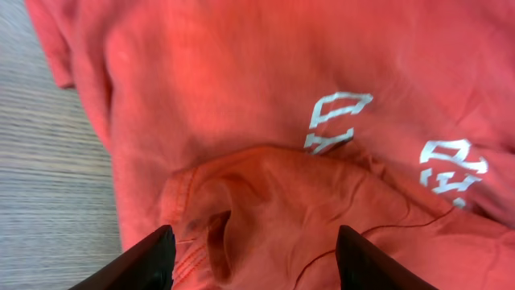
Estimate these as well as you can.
forward end effector travel left to the red cloth at (263, 202): 58 mm
the red cloth at (263, 202) left/right from fingers: right 4 mm
